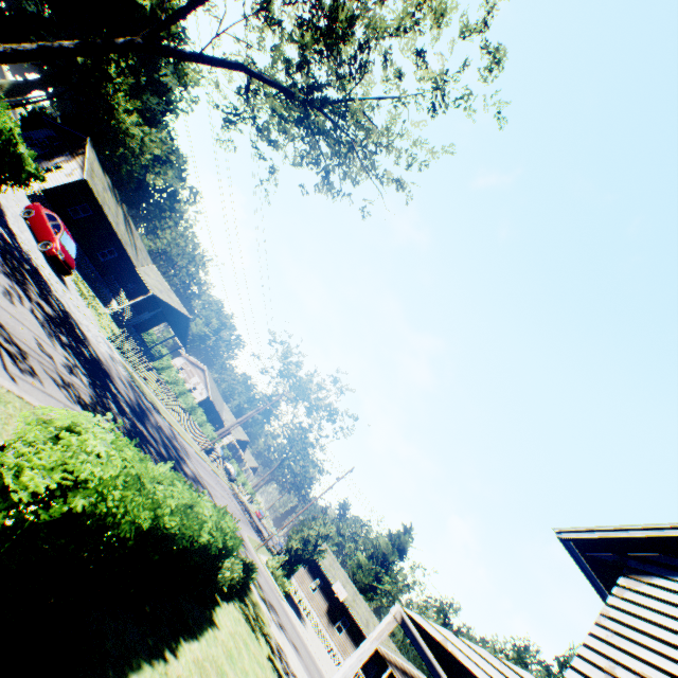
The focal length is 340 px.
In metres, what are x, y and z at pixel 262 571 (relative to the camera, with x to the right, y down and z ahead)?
(-6.12, 18.54, 27.03)

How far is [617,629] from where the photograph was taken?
609cm

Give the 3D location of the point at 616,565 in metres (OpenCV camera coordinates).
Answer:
(5.88, 4.80, 7.20)

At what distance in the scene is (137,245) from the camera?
38219 mm

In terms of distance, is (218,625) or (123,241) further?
(123,241)

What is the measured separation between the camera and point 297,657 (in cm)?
1877

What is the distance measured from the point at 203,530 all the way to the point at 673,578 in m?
8.75

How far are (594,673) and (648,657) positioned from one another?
0.89 m

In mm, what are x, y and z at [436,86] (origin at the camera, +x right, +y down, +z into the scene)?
(4329, -11162, 14977)

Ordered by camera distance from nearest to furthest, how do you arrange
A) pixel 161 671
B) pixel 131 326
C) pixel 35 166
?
pixel 161 671 < pixel 35 166 < pixel 131 326

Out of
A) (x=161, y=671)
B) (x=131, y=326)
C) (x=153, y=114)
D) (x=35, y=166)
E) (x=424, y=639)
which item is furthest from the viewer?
(x=153, y=114)

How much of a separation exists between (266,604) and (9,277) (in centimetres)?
1991

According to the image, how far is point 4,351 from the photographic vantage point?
24.6ft

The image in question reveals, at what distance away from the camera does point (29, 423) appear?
3.25 m

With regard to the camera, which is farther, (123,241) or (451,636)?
(123,241)

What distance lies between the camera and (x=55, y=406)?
834cm

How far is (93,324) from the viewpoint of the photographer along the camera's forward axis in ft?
68.4

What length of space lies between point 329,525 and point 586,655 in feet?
102

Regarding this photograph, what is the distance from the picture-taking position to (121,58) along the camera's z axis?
4925cm

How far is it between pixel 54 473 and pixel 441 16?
19391 millimetres

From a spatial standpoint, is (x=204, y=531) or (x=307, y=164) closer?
(x=204, y=531)

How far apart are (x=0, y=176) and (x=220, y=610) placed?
1850 cm

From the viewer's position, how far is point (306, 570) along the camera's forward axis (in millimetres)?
42281
